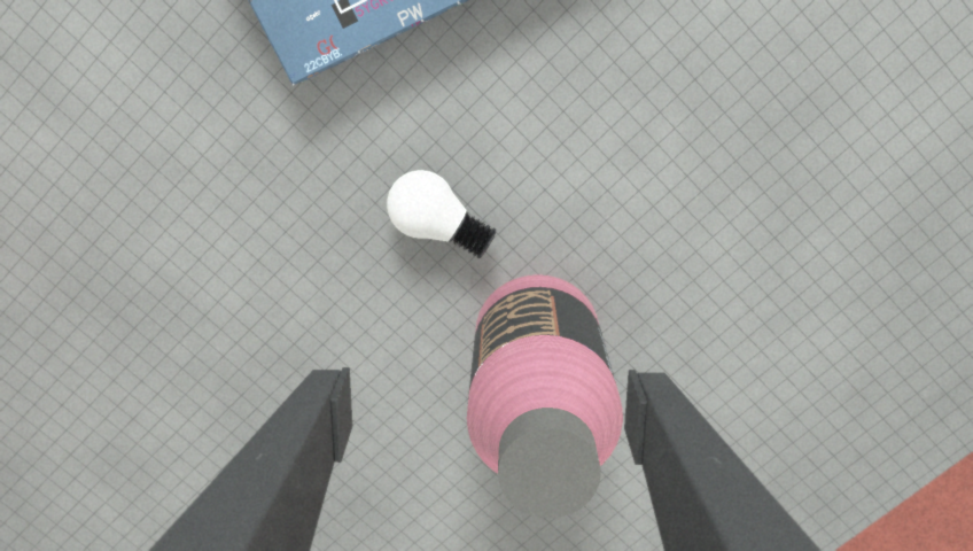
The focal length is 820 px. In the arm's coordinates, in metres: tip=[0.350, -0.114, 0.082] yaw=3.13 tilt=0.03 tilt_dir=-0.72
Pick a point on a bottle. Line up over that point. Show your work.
Bottle: at (543, 395)
Going straight down, the gripper lands at: (497, 224)
Gap right in the image: about 0.015 m
Gap up in the image: about -0.031 m
Image right, in the arm's axes = (cos(yaw), sin(yaw)) = (cos(3.13), sin(3.13)) = (-1.000, 0.012)
Image up, in the arm's axes = (-sin(yaw), cos(yaw)) = (-0.012, -1.000)
Move = gap right * image right + gap up * image up = 0.015 * (-1.000, 0.012) + (-0.031) * (-0.012, -1.000) = (-0.015, 0.031) m
Goal = tip + move = (0.350, -0.114) + (-0.015, 0.031) = (0.335, -0.083) m
Length of the move = sqrt((-0.015)^2 + 0.031^2) = 0.034 m
Lined up before the move (within 0.02 m)? 0.034 >= 0.02, so no
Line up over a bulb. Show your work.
Bulb: at (435, 212)
Going straight down, the gripper lands at: (497, 224)
Gap right in the image: about -0.023 m
Gap up in the image: about 0.010 m
Image right, in the arm's axes = (cos(yaw), sin(yaw)) = (cos(3.13), sin(3.13)) = (-1.000, 0.012)
Image up, in the arm's axes = (-sin(yaw), cos(yaw)) = (-0.012, -1.000)
Move = gap right * image right + gap up * image up = -0.023 * (-1.000, 0.012) + 0.010 * (-0.012, -1.000) = (0.023, -0.010) m
Goal = tip + move = (0.350, -0.114) + (0.023, -0.010) = (0.373, -0.124) m
Length of the move = sqrt(0.023^2 + (-0.010)^2) = 0.025 m
Lined up before the move (within 0.02 m)? 0.025 >= 0.02, so no
